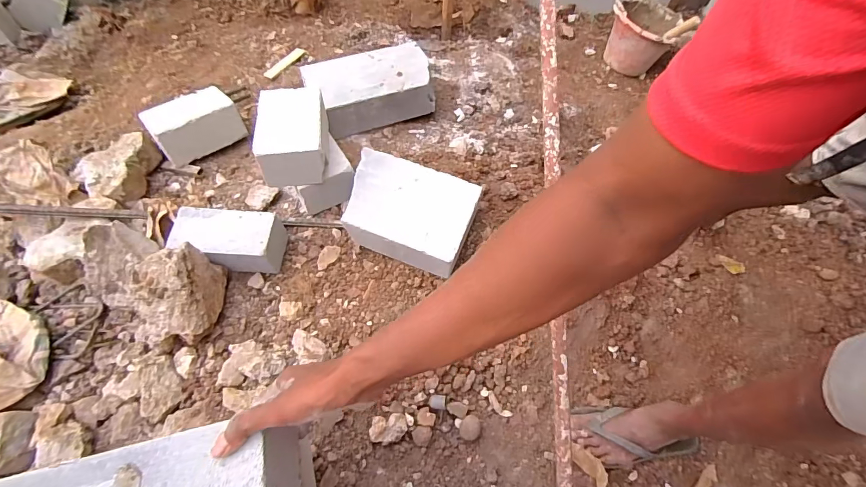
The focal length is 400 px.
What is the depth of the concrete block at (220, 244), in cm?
82.4
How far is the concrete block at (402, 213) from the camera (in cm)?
88.6
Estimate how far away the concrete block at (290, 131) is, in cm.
84.1
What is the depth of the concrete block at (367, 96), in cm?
107.9
